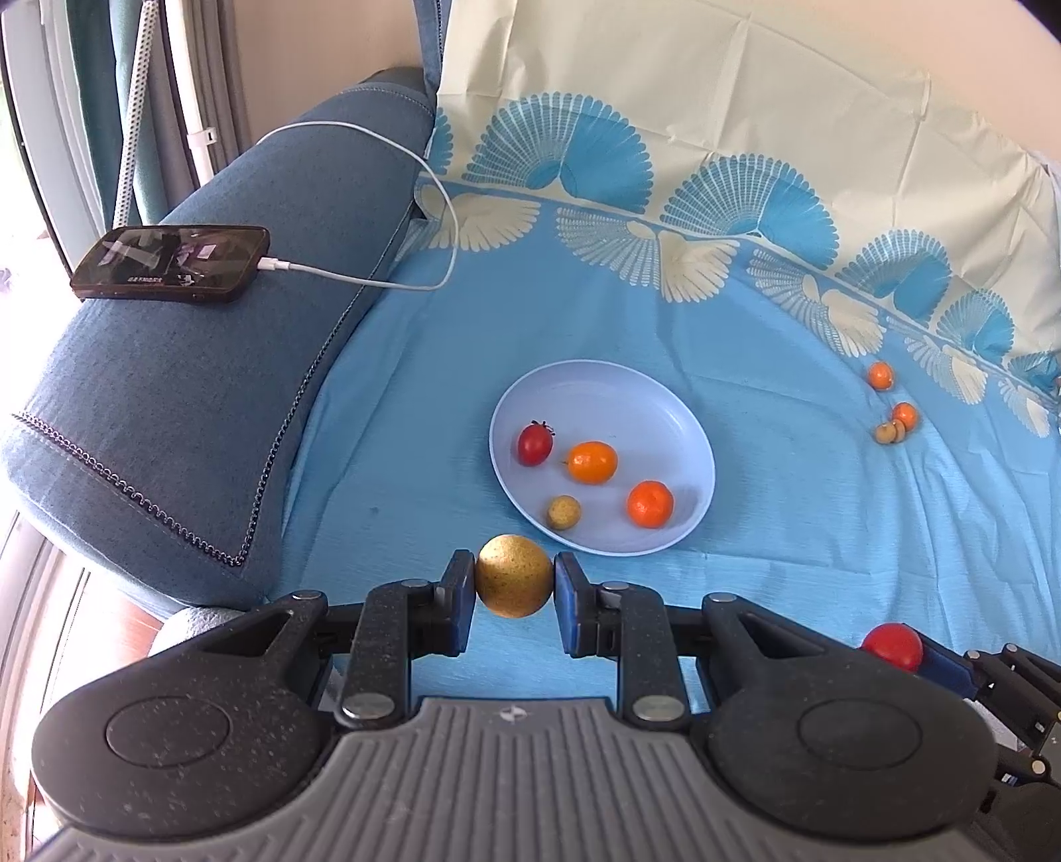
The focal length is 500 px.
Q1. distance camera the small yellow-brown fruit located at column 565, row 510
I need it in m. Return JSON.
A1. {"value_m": 0.361}

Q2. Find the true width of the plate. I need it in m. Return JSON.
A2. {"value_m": 0.193}

